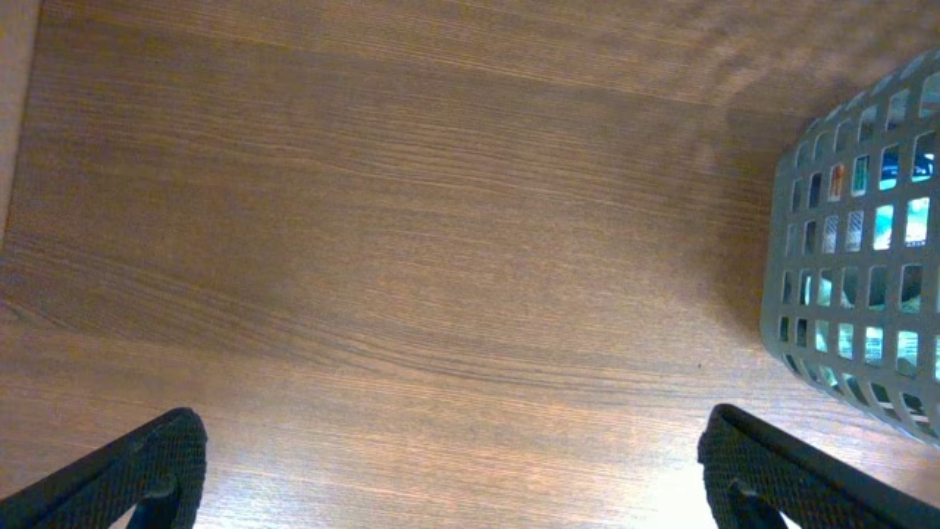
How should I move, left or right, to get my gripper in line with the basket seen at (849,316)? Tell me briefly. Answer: Confirmed: right.
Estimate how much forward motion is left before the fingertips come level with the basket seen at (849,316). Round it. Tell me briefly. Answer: Estimated 19 centimeters.
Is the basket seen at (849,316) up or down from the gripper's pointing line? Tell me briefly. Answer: Move down.
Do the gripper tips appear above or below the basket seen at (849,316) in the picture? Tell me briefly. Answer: In the picture, the gripper tips are below the basket seen at (849,316).
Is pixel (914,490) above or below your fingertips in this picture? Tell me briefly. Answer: In the picture, pixel (914,490) is below the fingertips.
